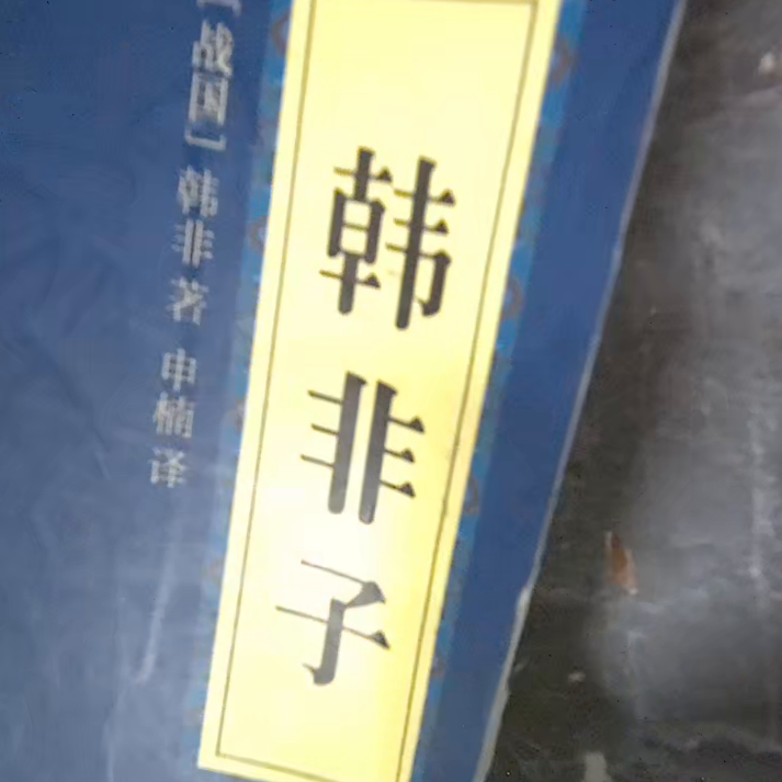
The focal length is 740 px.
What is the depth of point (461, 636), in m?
0.091
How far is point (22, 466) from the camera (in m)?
0.095
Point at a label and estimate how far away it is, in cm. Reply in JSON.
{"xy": [372, 361], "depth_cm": 8.5}
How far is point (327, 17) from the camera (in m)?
0.077
